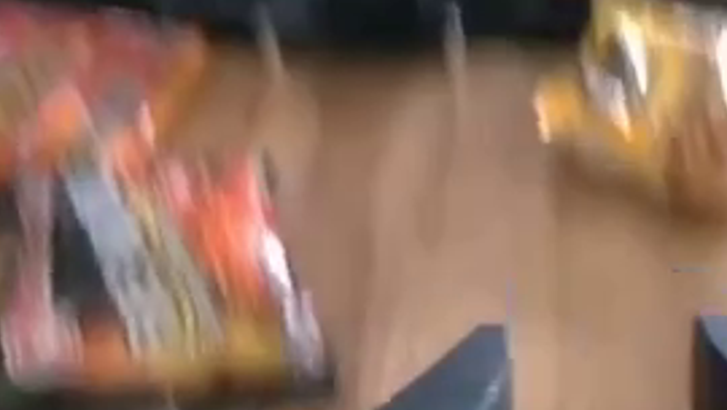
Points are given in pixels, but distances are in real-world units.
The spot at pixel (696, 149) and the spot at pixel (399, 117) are 16.2 centimetres apart.
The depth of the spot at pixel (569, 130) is 39.7 centimetres.
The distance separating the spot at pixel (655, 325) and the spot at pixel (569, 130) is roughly 10.6 centimetres.
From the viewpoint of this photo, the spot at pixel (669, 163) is 37.9 centimetres away.
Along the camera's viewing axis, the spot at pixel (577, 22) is 51.3 centimetres out.
